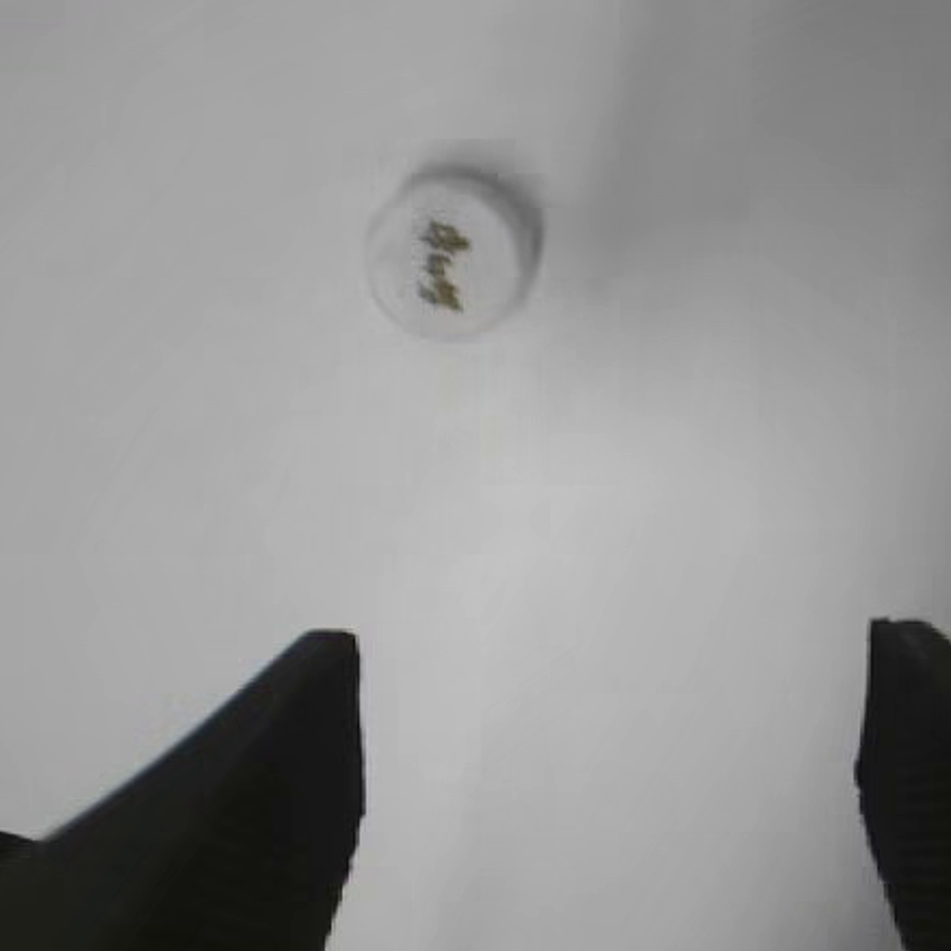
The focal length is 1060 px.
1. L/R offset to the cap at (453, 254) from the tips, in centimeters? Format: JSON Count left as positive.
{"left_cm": 2.6}
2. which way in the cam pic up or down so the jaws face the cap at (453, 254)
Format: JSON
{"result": "up"}
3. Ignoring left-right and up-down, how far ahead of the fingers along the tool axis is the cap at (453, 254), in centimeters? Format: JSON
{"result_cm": 8.3}
